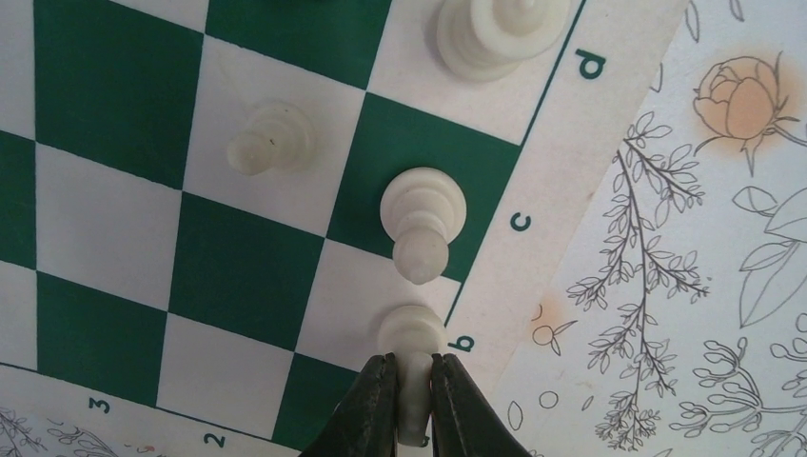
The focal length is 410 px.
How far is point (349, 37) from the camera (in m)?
0.088
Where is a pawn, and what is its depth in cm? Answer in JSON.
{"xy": [424, 199], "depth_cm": 8.8}
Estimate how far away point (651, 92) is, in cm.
9.0
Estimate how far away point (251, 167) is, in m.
0.076
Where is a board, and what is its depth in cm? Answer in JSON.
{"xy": [203, 286], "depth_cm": 11.1}
